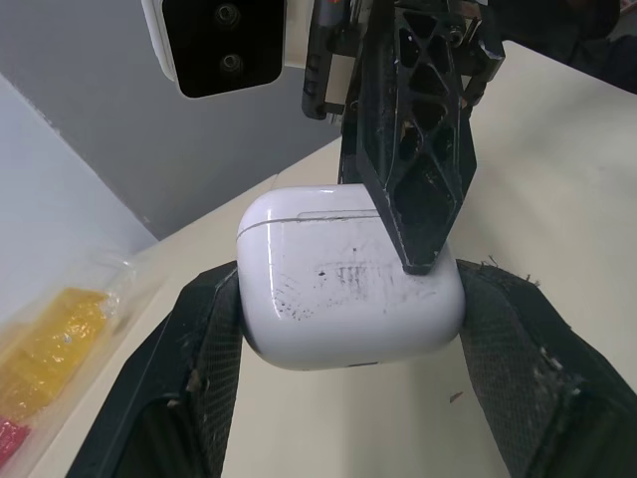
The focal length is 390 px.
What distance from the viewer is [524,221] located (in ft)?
0.78

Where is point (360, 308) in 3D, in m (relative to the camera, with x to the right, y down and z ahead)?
(0.009, 0.014, 0.082)

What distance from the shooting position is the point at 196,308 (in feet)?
0.25

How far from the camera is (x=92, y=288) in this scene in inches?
20.71

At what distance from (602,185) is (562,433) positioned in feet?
0.71

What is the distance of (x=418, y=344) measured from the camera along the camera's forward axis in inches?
3.29

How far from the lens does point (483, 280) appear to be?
81mm

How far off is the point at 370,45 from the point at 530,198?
19.3cm

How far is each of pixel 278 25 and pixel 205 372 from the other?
111mm

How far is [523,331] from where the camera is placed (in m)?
0.07

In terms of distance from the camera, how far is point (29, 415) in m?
0.42

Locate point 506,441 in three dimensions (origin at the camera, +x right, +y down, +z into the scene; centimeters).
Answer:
(3.4, 3.7, 7.1)

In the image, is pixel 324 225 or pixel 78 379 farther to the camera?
pixel 78 379

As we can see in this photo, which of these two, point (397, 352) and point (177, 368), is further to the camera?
point (397, 352)

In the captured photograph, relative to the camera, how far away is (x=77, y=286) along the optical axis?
0.53 metres

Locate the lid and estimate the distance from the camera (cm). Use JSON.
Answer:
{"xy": [299, 204], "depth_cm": 9.3}

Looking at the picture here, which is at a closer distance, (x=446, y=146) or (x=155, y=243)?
(x=446, y=146)

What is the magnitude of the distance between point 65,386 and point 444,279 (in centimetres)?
51.3
